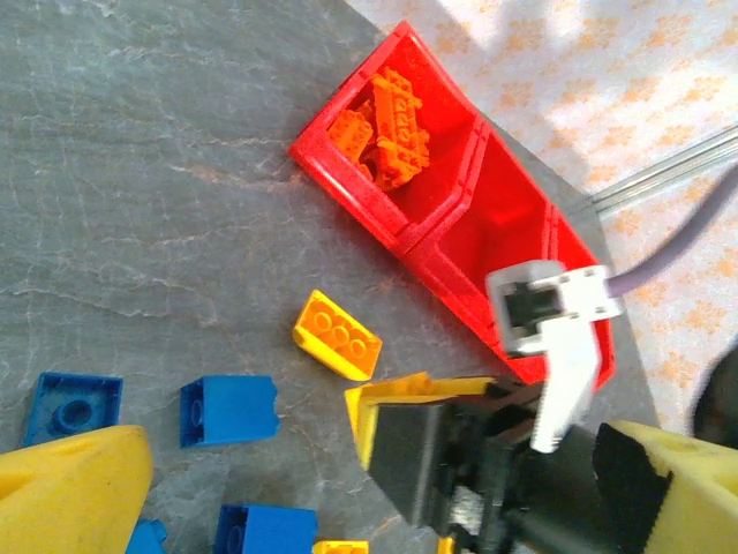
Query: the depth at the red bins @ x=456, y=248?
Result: approximately 46.9cm
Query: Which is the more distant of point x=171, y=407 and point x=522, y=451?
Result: point x=171, y=407
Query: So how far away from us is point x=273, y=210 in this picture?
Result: approximately 33.0cm
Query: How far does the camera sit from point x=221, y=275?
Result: approximately 28.4cm
